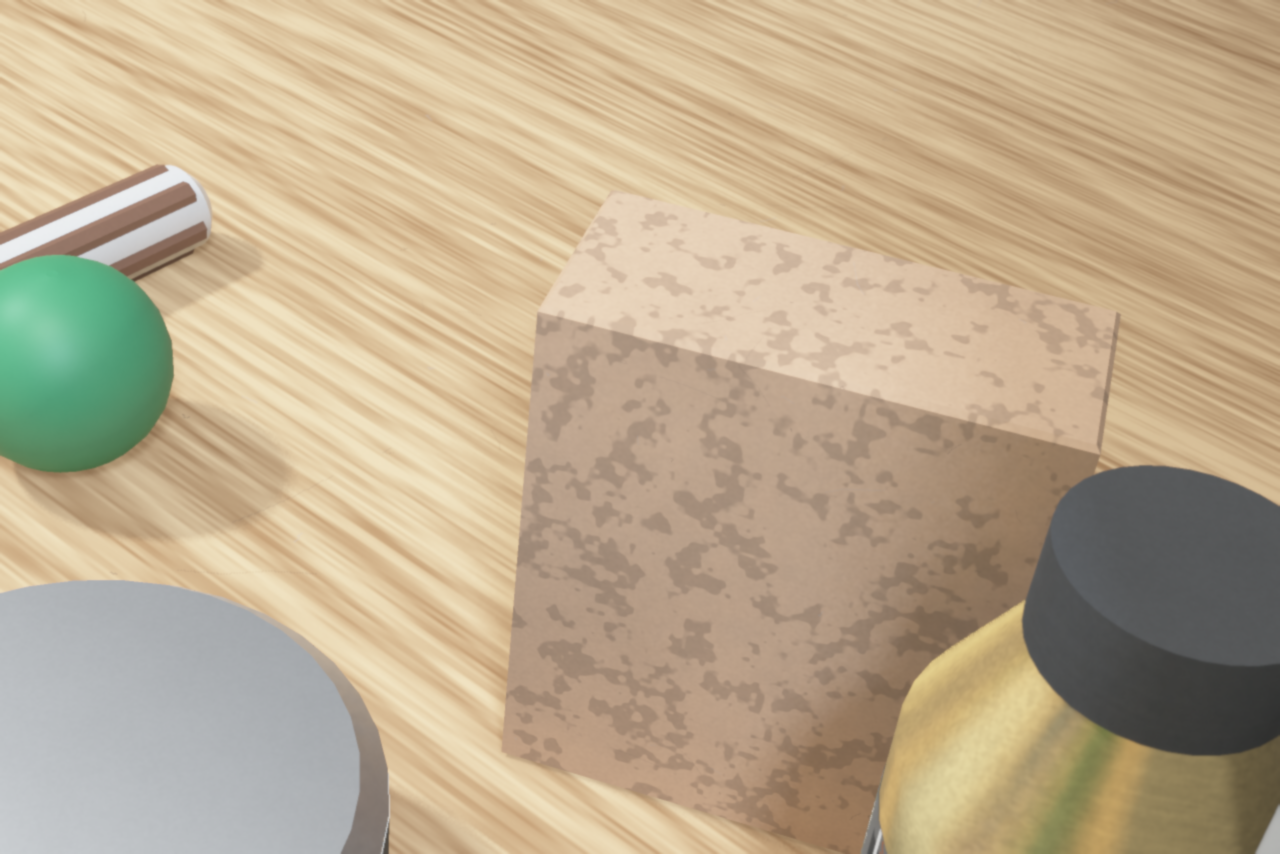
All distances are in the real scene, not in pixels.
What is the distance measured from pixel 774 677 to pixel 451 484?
101mm

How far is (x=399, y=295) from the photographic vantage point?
1.307ft

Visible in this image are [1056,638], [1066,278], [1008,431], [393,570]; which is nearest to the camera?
[1056,638]

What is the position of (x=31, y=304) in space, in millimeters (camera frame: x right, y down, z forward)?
(-106, -21, 319)

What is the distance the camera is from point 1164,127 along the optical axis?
49.6cm

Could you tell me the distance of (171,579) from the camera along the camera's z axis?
0.324m

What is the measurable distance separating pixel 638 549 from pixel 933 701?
0.225 ft

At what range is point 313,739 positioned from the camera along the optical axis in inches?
9.95

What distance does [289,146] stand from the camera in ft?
1.451

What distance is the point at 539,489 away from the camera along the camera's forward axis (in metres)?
0.263

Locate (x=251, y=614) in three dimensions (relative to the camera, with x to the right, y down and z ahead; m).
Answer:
(-0.057, 0.028, 0.270)

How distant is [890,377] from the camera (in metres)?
0.240

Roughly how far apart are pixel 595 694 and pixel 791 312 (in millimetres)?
73

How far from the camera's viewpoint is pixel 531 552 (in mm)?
271

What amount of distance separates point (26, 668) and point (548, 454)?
79mm

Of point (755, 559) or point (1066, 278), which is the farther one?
point (1066, 278)

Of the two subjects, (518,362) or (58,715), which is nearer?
(58,715)
